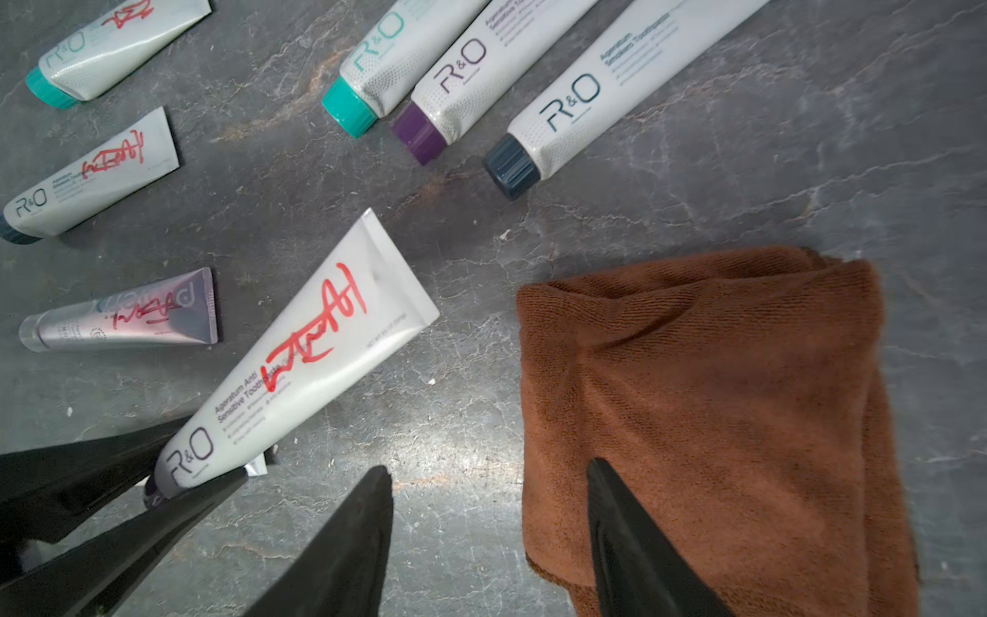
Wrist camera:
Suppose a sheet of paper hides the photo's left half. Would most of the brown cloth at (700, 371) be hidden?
no
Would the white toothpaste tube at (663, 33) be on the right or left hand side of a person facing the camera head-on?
left
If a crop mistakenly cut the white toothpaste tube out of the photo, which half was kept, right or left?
left
